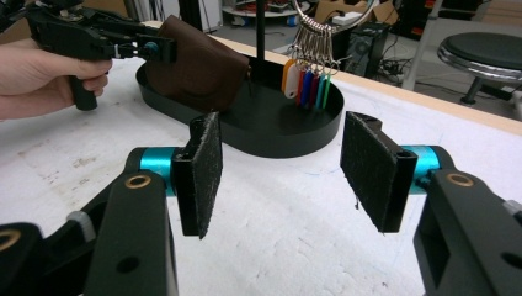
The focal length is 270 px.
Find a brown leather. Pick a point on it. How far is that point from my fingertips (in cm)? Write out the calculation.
Where the fingertips would meet: pixel (281, 168), depth ≈ 11.2 cm
Brown leather: pixel (200, 80), depth ≈ 30.8 cm
Forward = object depth - fingertip depth = 30.8 - 11.2 = 19.6 cm
Right of the fingertips ≈ -7.8 cm
Down from the fingertips ≈ -8.6 cm
Straight-line distance = sqrt(forward^2 + right^2 + down^2) = sqrt(19.6^2 + (-7.8)^2 + (-8.6)^2) = 22.8 cm
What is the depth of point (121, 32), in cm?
29.9
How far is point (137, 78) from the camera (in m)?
0.36
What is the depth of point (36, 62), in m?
0.25
